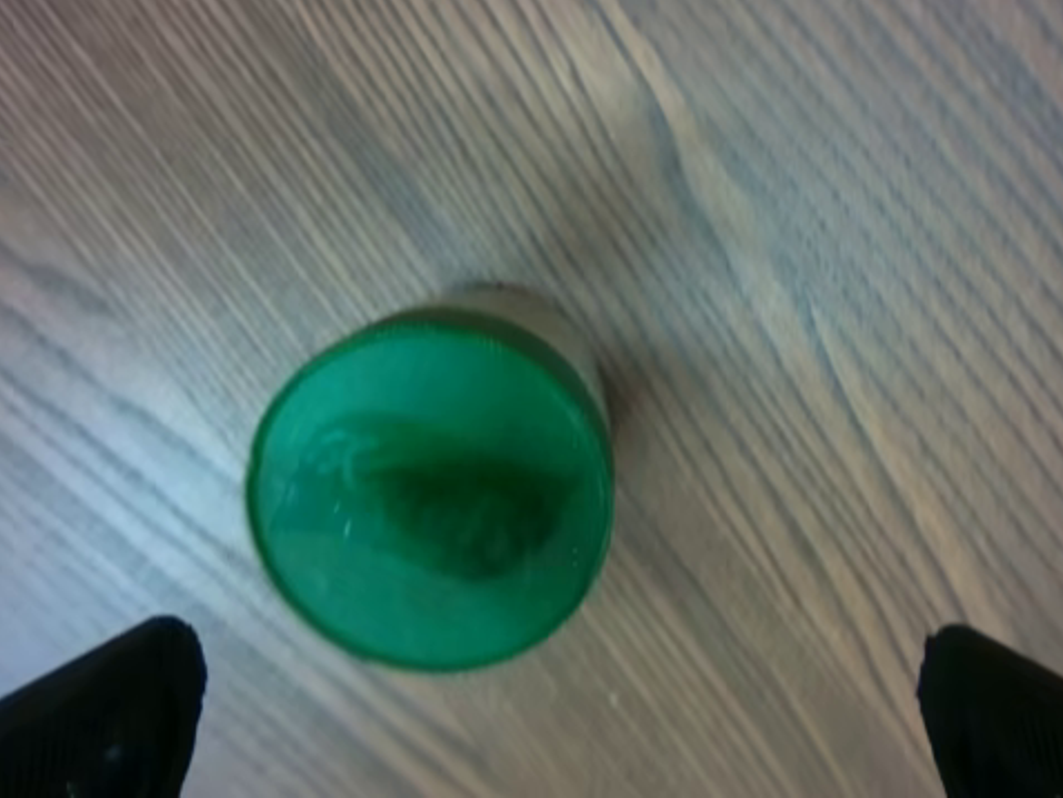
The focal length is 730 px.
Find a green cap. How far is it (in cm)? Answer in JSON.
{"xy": [433, 466], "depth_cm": 12.3}
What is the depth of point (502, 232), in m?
0.20
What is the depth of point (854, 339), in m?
0.20
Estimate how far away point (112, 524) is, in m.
0.22
